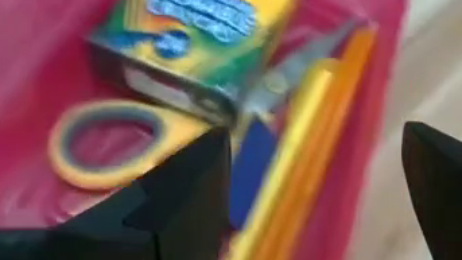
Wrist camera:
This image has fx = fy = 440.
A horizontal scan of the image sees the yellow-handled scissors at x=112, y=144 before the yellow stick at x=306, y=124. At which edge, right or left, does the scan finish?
right
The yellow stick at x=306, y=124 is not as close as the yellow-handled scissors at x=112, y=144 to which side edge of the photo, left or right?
left
